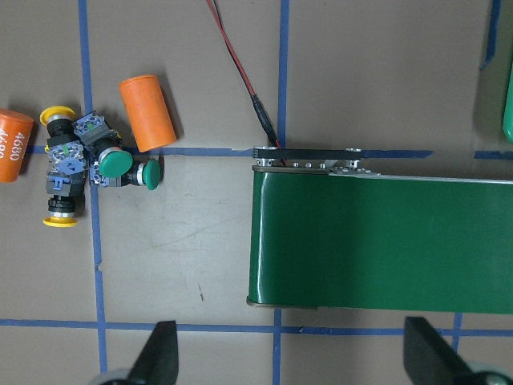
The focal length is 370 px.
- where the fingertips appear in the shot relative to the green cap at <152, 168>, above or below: Below.
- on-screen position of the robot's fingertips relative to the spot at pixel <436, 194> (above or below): Below.
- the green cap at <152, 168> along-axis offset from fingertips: 30.3 cm.
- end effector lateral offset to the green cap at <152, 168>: Left: 14.3 cm.
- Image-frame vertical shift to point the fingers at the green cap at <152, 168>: Up.
